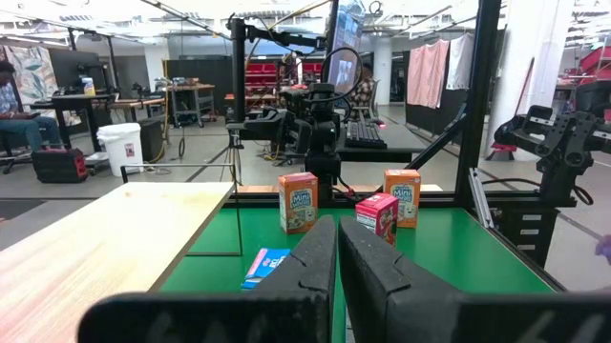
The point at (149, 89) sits 4.824 m from the camera.
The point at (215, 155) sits 4.091 m from the camera.
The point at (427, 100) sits 3.210 m from the camera.
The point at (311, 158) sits 0.744 m from the camera.
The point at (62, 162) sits 3.443 m from the camera.
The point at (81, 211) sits 0.433 m from the camera.
